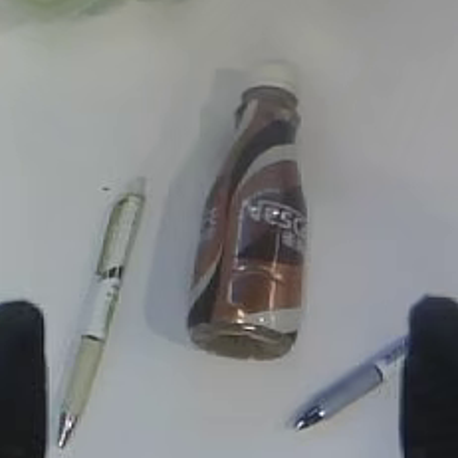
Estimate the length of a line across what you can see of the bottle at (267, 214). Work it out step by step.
Real size ≈ 5.5 cm
Edge pixels: (202, 207), (305, 219)
Size in pixels = sqrt((305 - 202)^2 + (219 - 207)^2) = 104 px
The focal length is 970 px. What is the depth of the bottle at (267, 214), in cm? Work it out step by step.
Distance = focal length * real size / size in pixels = 970 * 5.5 / 104 = 51.3 cm
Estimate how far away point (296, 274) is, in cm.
49.6
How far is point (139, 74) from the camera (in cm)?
58.6
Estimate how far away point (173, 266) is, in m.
0.538
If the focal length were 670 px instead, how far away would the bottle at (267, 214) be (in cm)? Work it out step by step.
Distance = focal length * real size / size in pixels = 670 * 5.5 / 104 = 35.4 cm
